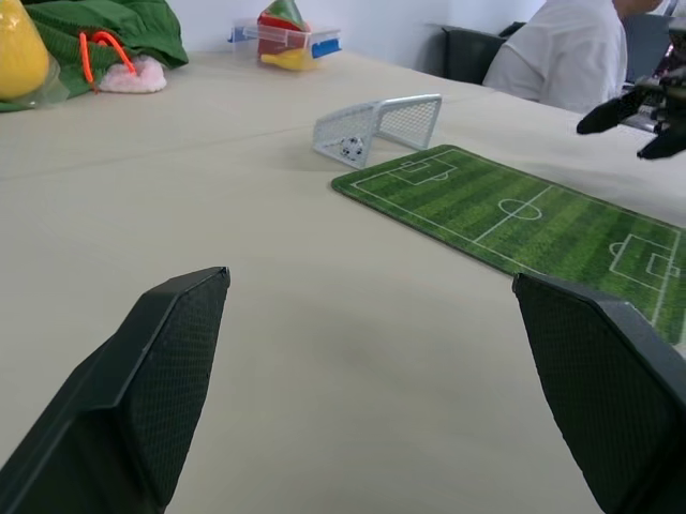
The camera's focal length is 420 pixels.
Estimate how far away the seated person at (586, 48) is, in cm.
110.4
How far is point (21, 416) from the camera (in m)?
0.135
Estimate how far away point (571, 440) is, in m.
0.077
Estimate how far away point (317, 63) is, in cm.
73.1
